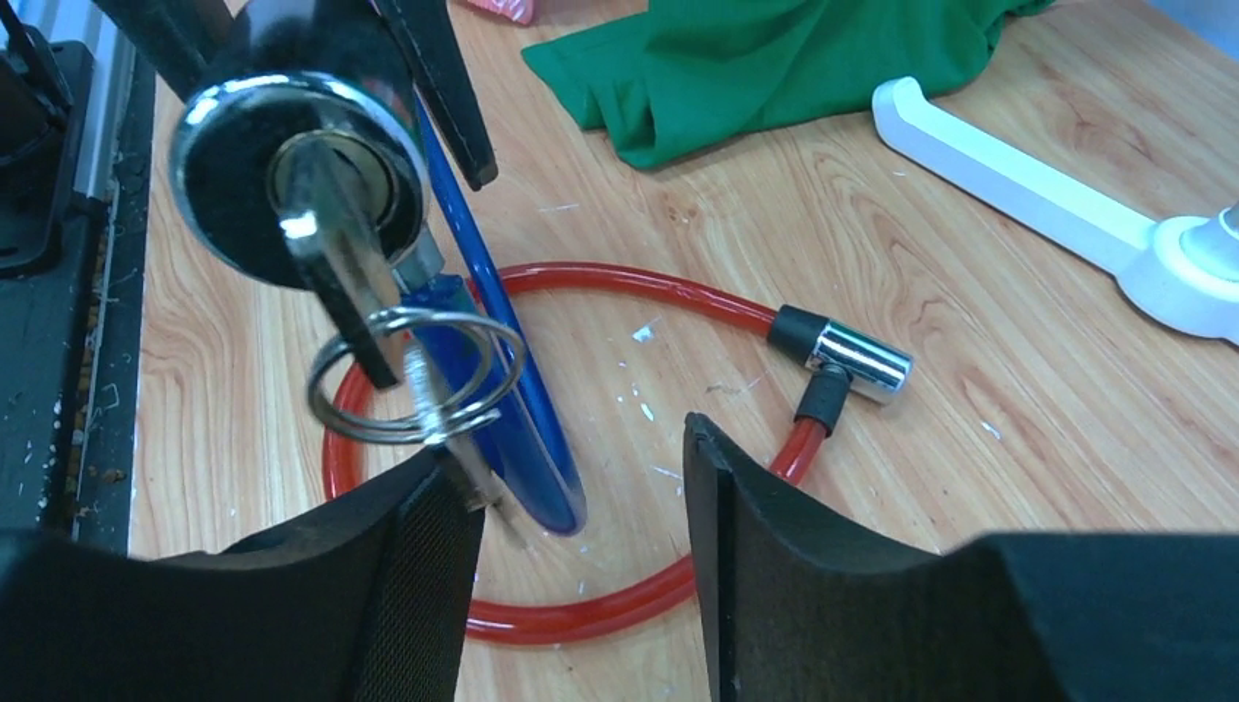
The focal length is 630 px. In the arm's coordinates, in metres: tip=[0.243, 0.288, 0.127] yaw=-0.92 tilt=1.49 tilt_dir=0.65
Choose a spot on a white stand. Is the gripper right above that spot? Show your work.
White stand: pixel (1172, 259)
Where the gripper would land: (579, 567)
Offset right in the picture ≈ 0.274 m
Offset up in the picture ≈ 0.137 m
Picture right, in the arm's axes = (cos(yaw), sin(yaw)) = (cos(-0.92), sin(-0.92)) = (0.606, -0.796)
Picture up, in the arm's axes = (-sin(yaw), cos(yaw)) = (0.796, 0.606)
Move = offset right × picture right + offset up × picture up = 0.274 × (0.606, -0.796) + 0.137 × (0.796, 0.606) = (0.275, -0.135) m
Goal = tip + move = (0.243, 0.288) + (0.275, -0.135) = (0.518, 0.153) m
Distance to move = √(0.275² + (-0.135)²) = 0.306 m
Lined up (within 0.02 m)? 0.306 ≥ 0.02, so no
